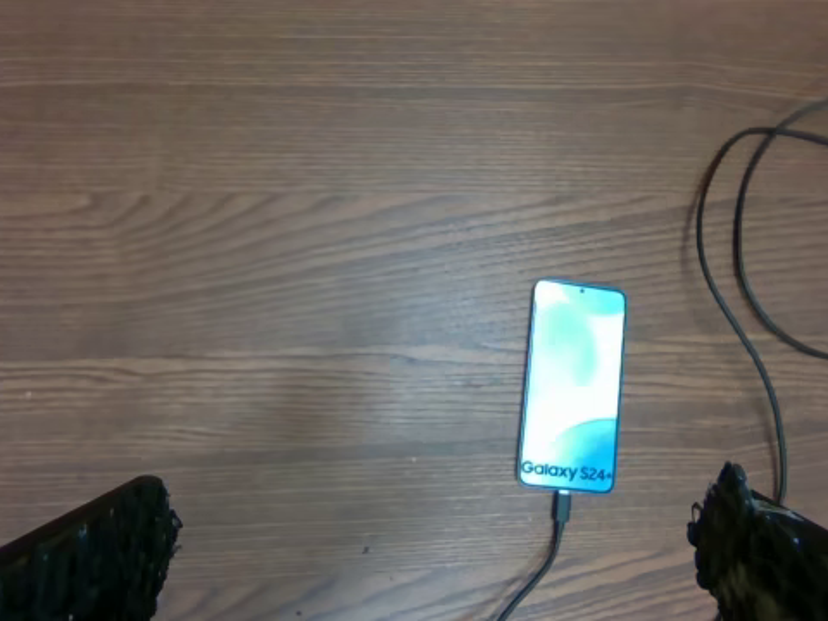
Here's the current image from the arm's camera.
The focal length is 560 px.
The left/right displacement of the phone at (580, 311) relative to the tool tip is 10.5 cm to the right.
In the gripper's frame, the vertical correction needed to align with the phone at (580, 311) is 12.2 cm down.
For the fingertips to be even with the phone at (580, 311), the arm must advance 32.6 cm.
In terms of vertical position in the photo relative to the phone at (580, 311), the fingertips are further down.
